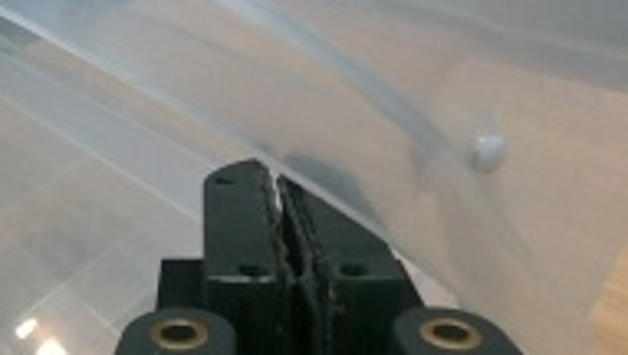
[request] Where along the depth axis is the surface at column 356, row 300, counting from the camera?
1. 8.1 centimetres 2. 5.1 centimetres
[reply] 1.
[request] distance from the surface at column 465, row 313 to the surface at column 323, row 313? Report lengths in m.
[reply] 0.015 metres
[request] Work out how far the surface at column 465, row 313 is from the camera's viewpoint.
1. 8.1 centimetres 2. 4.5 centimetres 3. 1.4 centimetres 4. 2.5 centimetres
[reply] 1.
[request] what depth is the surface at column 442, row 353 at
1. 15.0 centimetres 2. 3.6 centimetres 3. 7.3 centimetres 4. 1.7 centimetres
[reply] 3.
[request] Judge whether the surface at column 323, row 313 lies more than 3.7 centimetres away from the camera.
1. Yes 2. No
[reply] 1.
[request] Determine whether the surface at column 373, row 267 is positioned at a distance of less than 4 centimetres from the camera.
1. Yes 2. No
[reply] 2.
